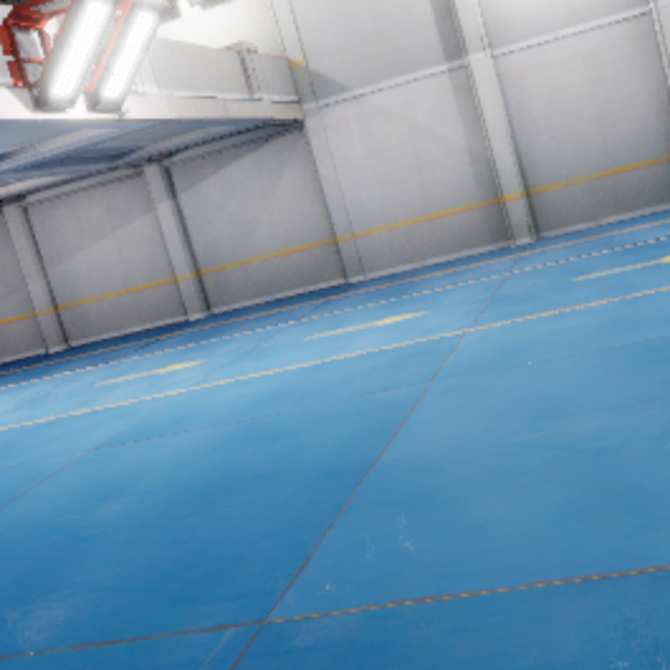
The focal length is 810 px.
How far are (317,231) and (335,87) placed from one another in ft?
10.8

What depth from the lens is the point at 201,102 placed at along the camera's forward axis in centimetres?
1375

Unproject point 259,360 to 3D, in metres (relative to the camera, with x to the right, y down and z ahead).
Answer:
(-1.02, 0.30, 12.20)

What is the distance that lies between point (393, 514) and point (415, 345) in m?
4.91

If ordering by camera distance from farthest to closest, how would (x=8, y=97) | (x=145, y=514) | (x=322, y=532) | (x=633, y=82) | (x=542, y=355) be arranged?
(x=633, y=82), (x=8, y=97), (x=542, y=355), (x=145, y=514), (x=322, y=532)

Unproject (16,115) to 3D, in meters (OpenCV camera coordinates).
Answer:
(-3.59, -2.59, 9.76)

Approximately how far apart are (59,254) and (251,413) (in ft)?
44.8

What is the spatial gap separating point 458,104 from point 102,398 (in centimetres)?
920

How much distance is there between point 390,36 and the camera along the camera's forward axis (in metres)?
16.8

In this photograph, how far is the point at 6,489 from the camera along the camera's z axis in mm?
9071

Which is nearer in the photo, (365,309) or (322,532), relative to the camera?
(322,532)

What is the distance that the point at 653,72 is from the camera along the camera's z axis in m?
15.2

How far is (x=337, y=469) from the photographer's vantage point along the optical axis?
21.3ft

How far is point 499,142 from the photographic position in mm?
16380

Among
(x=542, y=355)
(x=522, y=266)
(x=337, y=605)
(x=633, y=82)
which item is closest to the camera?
(x=337, y=605)

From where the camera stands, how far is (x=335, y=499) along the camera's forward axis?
5.89 meters

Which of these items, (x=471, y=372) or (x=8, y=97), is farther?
(x=8, y=97)

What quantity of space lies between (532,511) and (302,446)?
9.89ft

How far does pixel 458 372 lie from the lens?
26.8 feet

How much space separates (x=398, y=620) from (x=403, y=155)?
14381 millimetres

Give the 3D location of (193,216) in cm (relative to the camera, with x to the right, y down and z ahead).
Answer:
(-322, -291, 1966)

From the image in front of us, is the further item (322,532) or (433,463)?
(433,463)

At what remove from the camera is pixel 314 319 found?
1459 cm
